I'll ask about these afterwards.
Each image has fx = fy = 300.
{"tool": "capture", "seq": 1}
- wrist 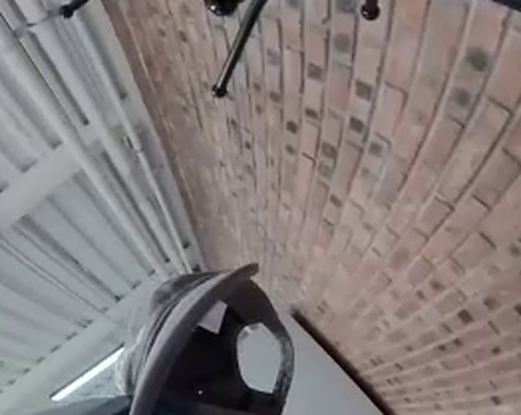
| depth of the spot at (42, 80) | 103 centimeters |
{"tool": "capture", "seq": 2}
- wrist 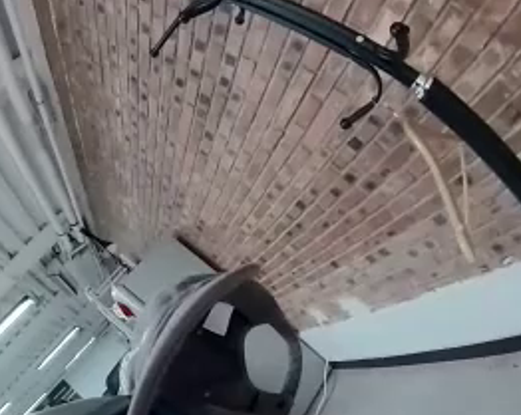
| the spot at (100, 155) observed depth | 197 centimeters |
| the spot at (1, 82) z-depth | 139 centimeters |
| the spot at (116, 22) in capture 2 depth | 107 centimeters |
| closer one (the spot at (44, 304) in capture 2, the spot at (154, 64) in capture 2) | The spot at (154, 64) in capture 2 |
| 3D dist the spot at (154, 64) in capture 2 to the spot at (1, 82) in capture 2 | 120 centimeters |
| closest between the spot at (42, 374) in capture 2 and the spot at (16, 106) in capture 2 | The spot at (16, 106) in capture 2 |
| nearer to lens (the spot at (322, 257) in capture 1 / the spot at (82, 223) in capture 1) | The spot at (322, 257) in capture 1 |
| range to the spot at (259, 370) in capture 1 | 156 centimeters |
